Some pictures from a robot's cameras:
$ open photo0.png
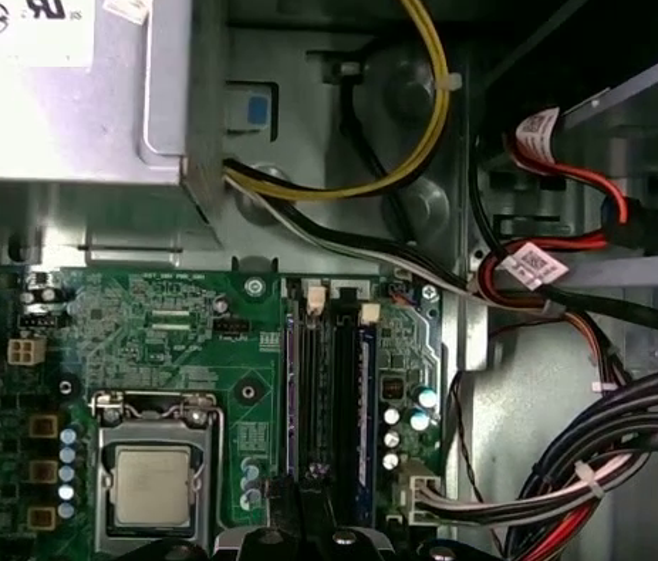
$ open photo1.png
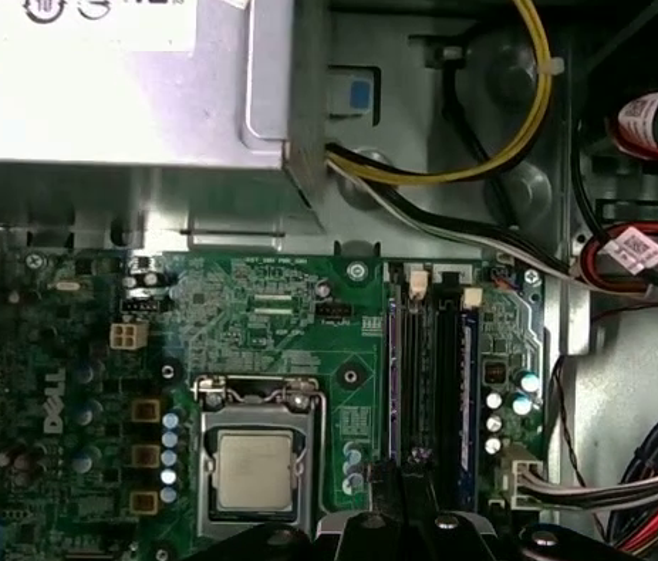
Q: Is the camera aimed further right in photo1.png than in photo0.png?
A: No.
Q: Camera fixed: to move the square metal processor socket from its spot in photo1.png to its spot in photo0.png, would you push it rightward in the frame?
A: No.
